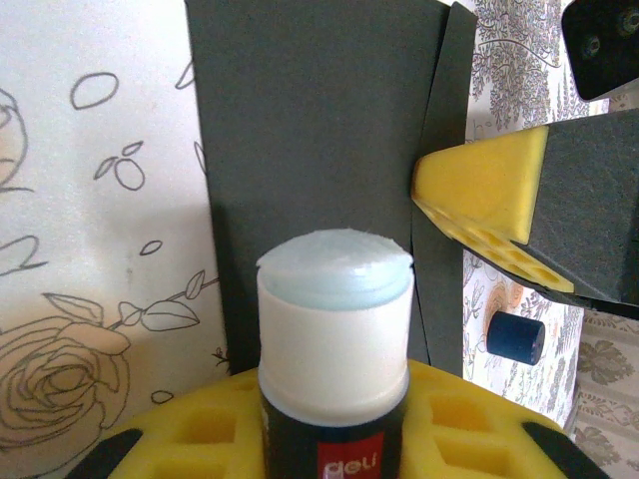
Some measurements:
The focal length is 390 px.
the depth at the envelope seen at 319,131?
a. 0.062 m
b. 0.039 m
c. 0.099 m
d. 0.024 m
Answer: c
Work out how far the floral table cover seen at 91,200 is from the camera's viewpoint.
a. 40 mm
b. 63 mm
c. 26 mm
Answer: b
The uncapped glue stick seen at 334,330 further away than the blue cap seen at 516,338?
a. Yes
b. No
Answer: b
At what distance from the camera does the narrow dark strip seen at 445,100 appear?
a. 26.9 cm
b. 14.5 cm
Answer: b
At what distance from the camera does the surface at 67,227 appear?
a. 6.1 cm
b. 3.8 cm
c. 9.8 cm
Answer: a
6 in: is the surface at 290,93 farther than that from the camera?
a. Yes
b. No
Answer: b
